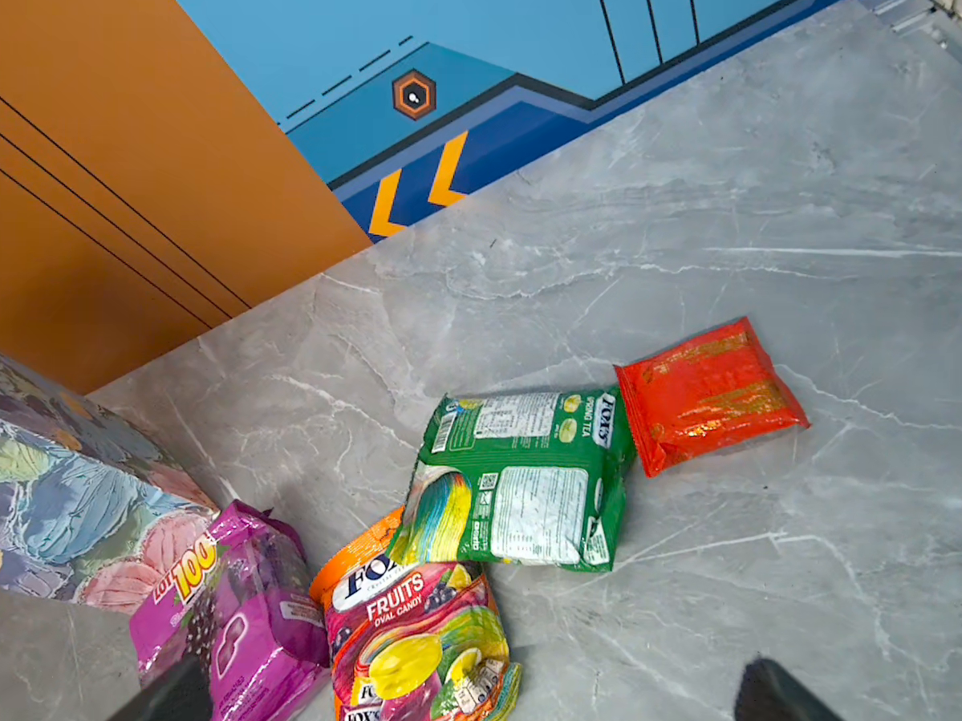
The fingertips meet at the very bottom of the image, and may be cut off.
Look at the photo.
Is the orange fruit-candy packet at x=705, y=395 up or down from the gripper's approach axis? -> Down.
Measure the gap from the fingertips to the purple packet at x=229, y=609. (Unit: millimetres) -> Approximately 363 mm.
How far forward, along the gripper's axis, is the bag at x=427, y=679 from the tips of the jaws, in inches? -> Approximately 6.0 in.
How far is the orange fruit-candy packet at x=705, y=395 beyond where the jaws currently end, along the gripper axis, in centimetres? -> Approximately 24.3 cm.
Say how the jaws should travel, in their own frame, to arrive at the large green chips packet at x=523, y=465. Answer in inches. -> Right: 1.3 in, down: 4.8 in, forward: 9.6 in.
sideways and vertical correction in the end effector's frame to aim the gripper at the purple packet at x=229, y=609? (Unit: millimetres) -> Left: 180 mm, down: 226 mm.
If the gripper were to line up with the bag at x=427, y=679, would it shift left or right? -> Left.
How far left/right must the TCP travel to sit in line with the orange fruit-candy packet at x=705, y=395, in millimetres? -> Right: 146 mm.
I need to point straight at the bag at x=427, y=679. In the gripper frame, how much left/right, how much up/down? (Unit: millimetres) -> Left: 29 mm, down: 203 mm.
